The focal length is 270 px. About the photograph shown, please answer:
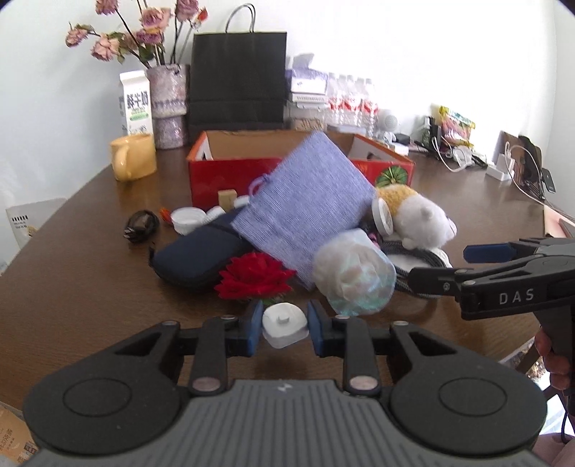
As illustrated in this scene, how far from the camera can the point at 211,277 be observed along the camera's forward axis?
0.203 m

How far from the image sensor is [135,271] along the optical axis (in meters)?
0.236

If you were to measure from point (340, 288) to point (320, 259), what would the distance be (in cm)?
2.7

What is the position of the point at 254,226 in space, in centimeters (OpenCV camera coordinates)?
(-2.7, -1.1, 22.6)

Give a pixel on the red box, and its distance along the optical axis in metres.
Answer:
(230, 174), 0.323 metres

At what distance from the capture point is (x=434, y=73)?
2.434 feet

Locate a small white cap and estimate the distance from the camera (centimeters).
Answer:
(285, 324), 12.7 centimeters

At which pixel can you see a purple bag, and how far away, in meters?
(309,205), 0.243 meters

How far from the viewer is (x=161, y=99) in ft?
1.890

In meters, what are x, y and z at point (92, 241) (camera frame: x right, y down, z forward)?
(-0.245, 0.002, 0.275)

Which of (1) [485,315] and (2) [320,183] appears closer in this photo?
(1) [485,315]

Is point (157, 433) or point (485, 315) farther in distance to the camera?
point (485, 315)

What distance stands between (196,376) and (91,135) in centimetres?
95.5

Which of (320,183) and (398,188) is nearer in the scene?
(320,183)

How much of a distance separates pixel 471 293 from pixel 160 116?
2.424ft

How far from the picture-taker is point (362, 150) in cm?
51.7

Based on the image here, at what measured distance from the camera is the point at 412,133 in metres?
0.864

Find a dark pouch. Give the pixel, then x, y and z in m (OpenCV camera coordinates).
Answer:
(196, 256), at (-0.075, 0.014, 0.217)

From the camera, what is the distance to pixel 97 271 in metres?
0.231

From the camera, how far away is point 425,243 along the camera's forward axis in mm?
240

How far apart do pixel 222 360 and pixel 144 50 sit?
2.476 ft
